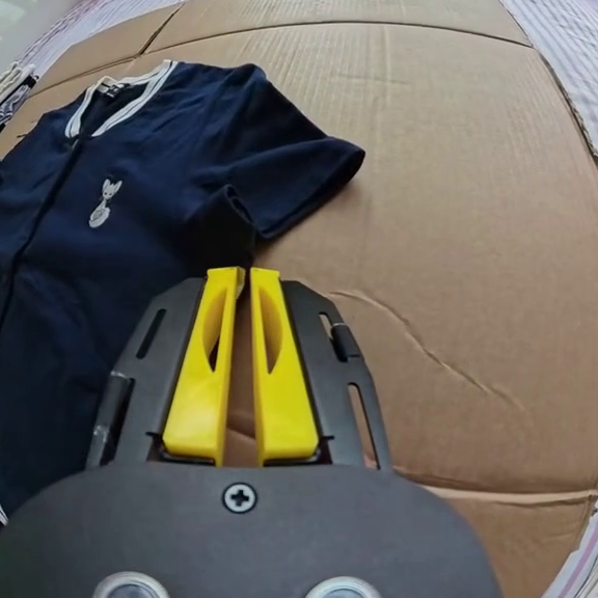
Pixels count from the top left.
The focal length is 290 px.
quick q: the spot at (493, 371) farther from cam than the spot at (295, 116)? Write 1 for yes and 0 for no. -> 0
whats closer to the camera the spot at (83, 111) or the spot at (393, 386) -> spot at (393, 386)
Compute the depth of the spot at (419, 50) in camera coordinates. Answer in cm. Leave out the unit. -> 30.9
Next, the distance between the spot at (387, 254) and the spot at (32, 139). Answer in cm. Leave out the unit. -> 75.0
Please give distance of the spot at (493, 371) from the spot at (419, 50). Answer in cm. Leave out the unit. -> 41.1
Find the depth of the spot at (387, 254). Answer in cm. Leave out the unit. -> 23.5
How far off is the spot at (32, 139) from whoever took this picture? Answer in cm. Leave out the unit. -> 40.9
